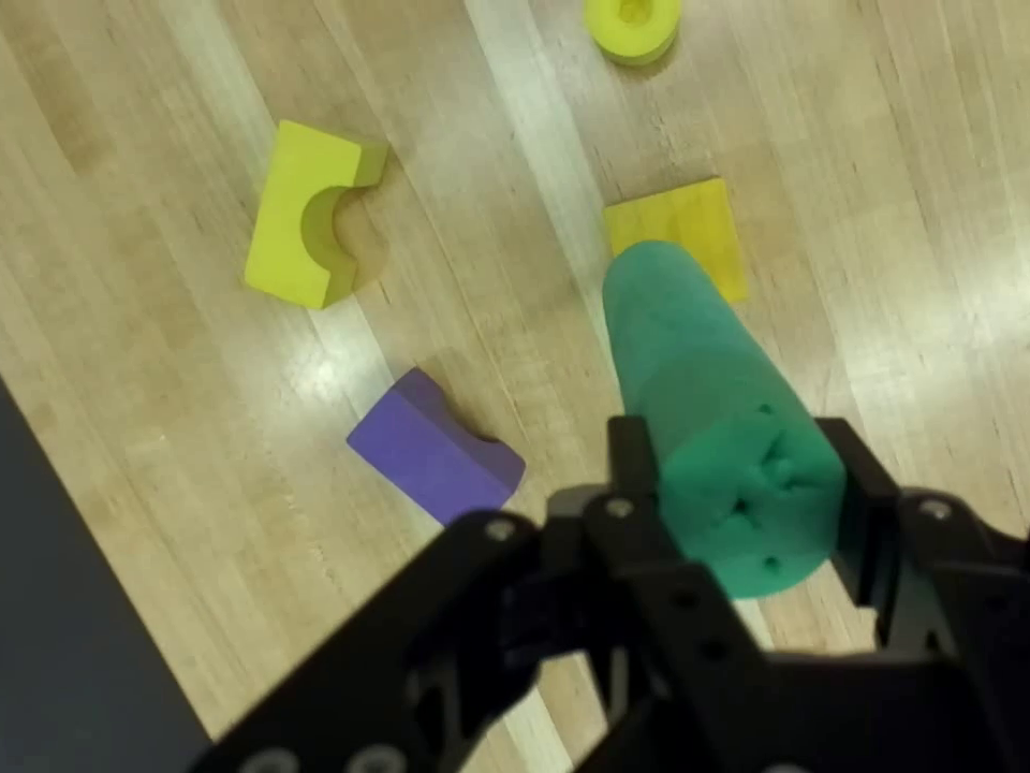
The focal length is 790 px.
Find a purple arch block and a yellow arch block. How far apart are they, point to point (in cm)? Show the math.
Purple arch block: pixel (429, 449), depth ≈ 36.5 cm
Yellow arch block: pixel (282, 220), depth ≈ 34.2 cm
Offset across the image ≈ 11.7 cm
Depth offset = 36.5 - 34.2 = 2.3 cm
Distance = √(offset across the image² + depth offset²) = √(11.7² + 2.3²) = 11.9 cm
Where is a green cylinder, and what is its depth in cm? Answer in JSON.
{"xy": [724, 413], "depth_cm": 14.1}
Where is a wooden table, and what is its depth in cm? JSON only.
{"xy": [140, 321], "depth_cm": 40.3}
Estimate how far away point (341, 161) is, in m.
0.332
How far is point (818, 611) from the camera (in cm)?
41.5
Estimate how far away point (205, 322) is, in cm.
40.0
